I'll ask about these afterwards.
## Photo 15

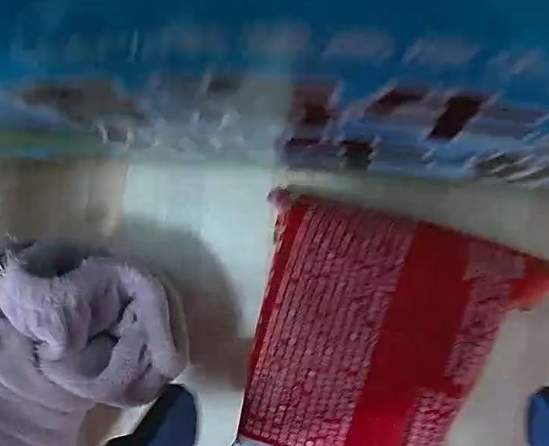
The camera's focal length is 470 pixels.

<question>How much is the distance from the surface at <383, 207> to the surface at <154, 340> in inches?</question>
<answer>3.0 inches.</answer>
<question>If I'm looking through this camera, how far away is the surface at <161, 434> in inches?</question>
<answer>3.7 inches.</answer>
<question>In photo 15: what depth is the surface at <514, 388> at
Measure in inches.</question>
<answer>5.2 inches.</answer>
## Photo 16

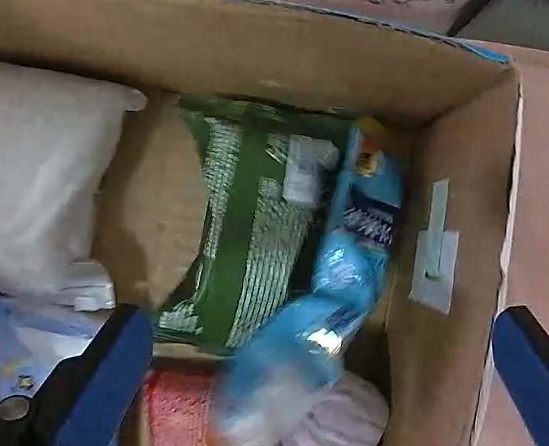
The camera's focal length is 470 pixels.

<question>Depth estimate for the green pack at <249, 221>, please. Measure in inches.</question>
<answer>7.1 inches.</answer>
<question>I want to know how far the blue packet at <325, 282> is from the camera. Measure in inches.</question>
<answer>7.4 inches.</answer>
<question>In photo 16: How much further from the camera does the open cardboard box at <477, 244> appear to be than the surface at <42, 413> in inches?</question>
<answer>2.6 inches.</answer>
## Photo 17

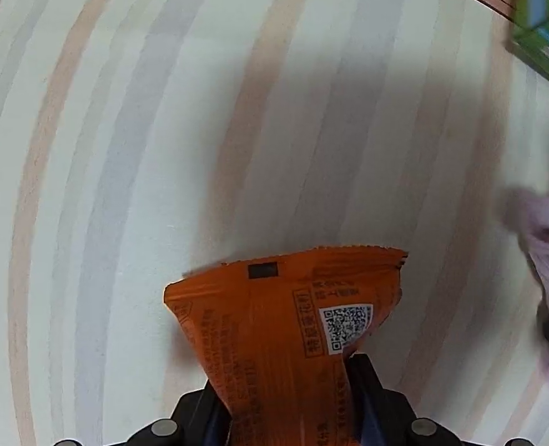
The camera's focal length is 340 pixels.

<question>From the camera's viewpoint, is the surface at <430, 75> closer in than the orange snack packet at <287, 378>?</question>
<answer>No.</answer>
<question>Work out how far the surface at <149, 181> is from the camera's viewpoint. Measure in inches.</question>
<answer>4.2 inches.</answer>
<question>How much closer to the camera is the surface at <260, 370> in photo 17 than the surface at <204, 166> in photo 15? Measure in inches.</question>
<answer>2.6 inches.</answer>
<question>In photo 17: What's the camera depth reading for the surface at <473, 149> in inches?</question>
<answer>4.4 inches.</answer>
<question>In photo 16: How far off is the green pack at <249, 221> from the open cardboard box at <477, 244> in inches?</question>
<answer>3.3 inches.</answer>
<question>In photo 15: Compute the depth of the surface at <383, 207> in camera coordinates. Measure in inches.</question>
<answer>5.5 inches.</answer>
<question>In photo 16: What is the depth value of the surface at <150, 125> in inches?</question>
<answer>8.9 inches.</answer>
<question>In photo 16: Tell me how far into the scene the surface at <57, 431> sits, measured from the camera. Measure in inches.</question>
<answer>2.7 inches.</answer>
